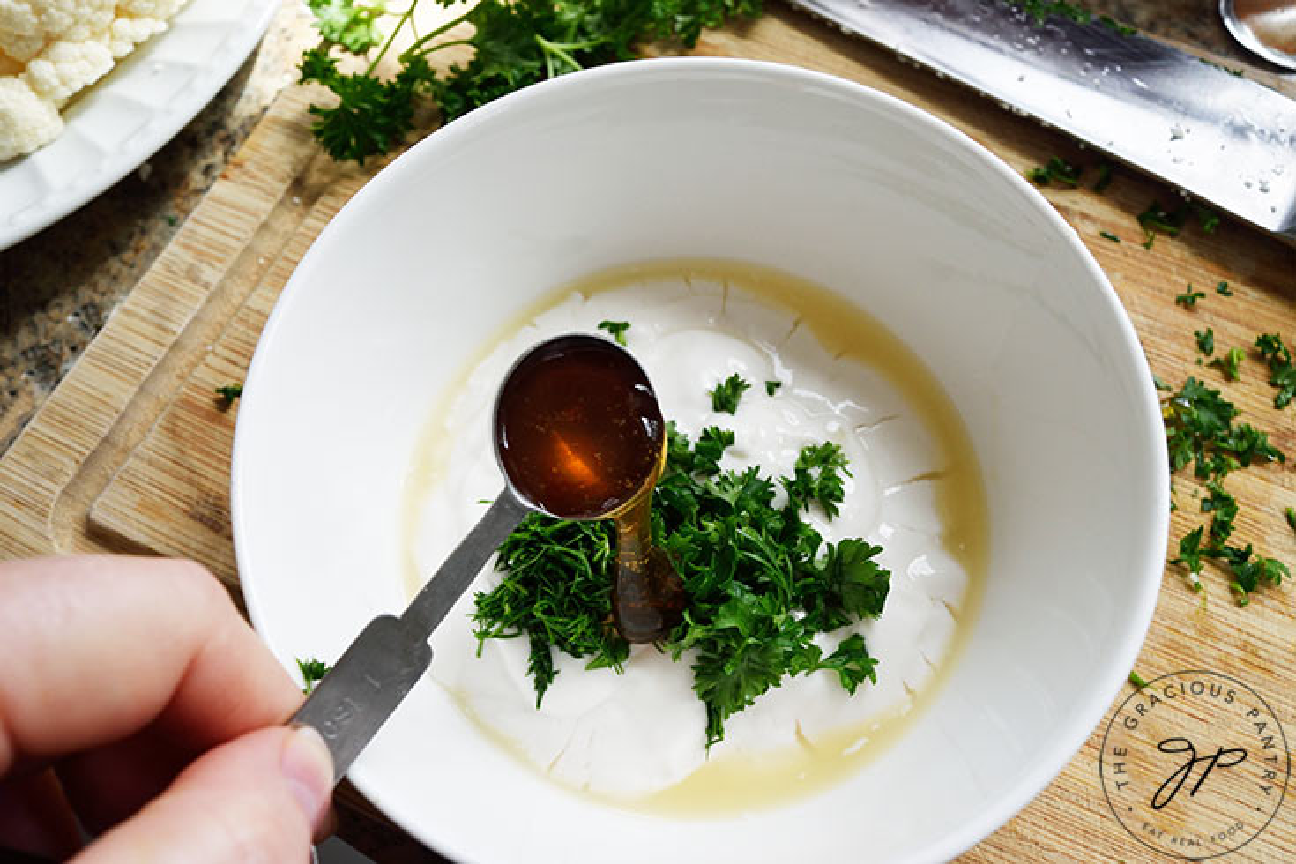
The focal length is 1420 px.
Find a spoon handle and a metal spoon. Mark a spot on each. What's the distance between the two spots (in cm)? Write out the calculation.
Spoon handle: at (399, 646), depth ≈ 22.2 cm
Metal spoon: at (409, 632), depth ≈ 22.3 cm
Gap in the image plane ≈ 0.3 cm
Depth gap = 22.3 − 22.2 = 0.1 cm
Straight-line distance = √(gap in the image plane² + depth gap²) = √(0.3² + 0.1²) = 0.3 cm
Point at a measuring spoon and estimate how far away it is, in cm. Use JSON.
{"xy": [554, 473], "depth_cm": 24.4}
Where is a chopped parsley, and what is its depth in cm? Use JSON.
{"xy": [720, 575], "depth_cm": 25.2}
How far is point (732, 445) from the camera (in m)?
0.276
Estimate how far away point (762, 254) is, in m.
0.296
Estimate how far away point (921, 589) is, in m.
0.270
